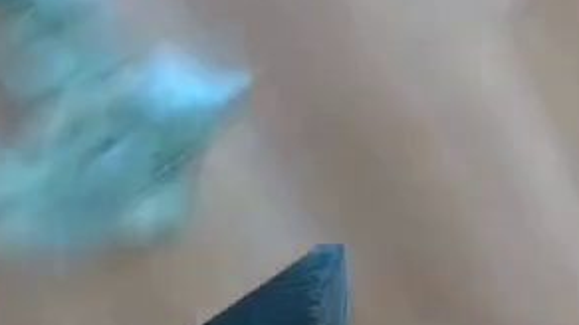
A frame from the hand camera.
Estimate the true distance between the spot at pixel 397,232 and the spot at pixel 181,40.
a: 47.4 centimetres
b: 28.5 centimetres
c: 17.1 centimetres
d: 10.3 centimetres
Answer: d
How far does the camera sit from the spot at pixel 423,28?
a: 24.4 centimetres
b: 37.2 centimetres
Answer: a
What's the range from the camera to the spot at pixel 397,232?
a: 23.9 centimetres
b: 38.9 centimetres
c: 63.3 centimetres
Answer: a
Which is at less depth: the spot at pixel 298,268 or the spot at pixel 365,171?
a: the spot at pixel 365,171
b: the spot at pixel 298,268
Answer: b
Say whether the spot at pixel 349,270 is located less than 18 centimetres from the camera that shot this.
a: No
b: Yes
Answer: a
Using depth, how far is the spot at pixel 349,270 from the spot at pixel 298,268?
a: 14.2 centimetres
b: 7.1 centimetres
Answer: a
